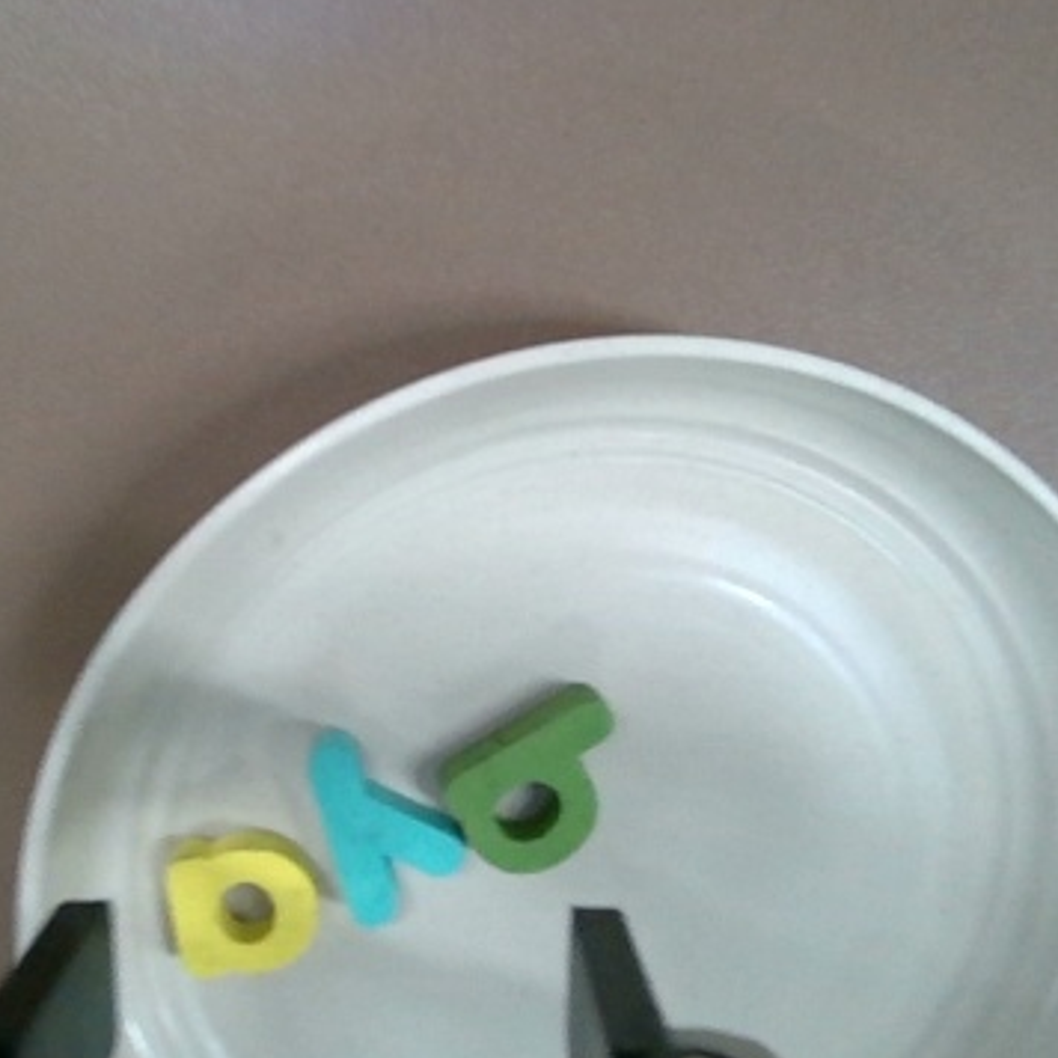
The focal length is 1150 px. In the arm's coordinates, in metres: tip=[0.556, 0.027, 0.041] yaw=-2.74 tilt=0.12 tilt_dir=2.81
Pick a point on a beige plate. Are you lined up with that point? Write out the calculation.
Beige plate: pixel (893, 723)
Where the gripper would land: (340, 848)
Gap right in the image: about 0.101 m
Gap up in the image: about 0.017 m
Image right, in the arm's axes = (cos(yaw), sin(yaw)) = (cos(-2.74), sin(-2.74)) = (-0.920, -0.391)
Image up, in the arm's axes = (-sin(yaw), cos(yaw)) = (0.391, -0.920)
Move = gap right * image right + gap up * image up = 0.101 * (-0.920, -0.391) + 0.017 * (0.391, -0.920) = (-0.086, -0.055) m
Goal = tip + move = (0.556, 0.027) + (-0.086, -0.055) = (0.470, -0.028) m
Length of the move = sqrt((-0.086)^2 + (-0.055)^2) = 0.102 m
Lined up (within 0.02 m)? 0.102 >= 0.02, so no
